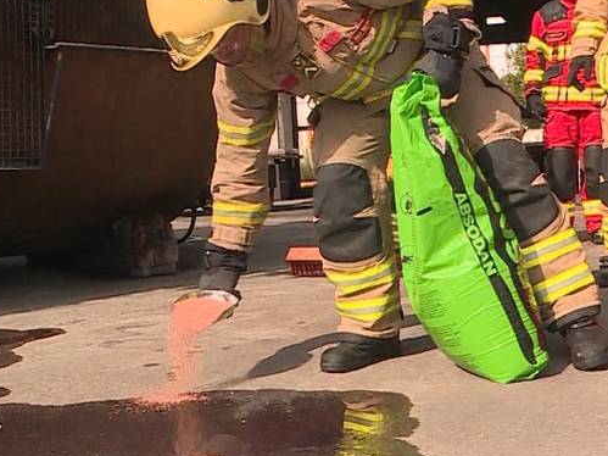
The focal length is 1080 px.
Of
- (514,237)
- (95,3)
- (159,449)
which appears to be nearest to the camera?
(159,449)

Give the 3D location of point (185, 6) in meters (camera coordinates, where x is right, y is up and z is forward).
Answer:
(-0.34, 0.65, 3.21)

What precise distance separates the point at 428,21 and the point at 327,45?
34 cm

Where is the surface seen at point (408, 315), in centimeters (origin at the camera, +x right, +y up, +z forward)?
(47, -39, 476)

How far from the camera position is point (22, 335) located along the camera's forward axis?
4.90 meters

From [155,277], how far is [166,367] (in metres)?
2.83

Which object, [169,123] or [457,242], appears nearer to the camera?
[457,242]

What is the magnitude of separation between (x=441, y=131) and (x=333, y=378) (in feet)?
2.99

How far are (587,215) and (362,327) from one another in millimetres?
3652

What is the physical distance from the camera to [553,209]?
3.50 meters

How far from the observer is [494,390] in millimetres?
3229

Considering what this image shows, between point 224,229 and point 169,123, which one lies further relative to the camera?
point 169,123

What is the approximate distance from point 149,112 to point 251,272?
3.91 feet

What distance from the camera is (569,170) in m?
7.08

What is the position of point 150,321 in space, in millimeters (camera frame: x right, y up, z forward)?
(-700, -429, 5049)

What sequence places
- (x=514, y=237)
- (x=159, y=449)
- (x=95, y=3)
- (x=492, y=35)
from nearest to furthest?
(x=159, y=449), (x=514, y=237), (x=95, y=3), (x=492, y=35)

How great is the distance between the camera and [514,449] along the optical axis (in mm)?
2620

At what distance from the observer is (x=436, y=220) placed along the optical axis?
3.23 m

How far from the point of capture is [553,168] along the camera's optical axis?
7.08 metres

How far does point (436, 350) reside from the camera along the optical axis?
12.9ft

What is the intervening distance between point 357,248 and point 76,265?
151 inches

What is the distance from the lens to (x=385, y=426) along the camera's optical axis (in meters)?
2.93

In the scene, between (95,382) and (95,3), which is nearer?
(95,382)
